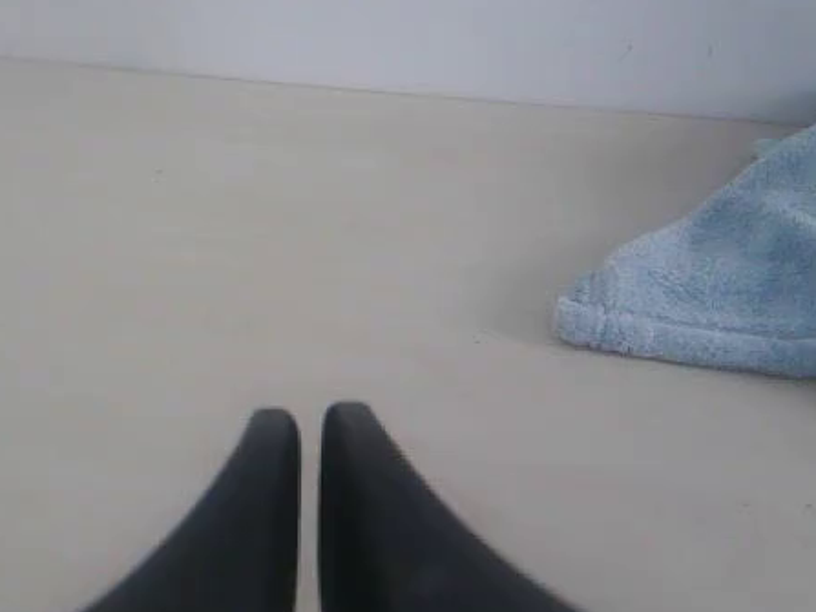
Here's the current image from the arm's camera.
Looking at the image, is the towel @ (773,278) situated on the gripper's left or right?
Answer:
From what I can see, right.
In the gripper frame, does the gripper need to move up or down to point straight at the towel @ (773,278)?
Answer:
Shift down.
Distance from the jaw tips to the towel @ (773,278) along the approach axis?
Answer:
That'd be 318 millimeters.
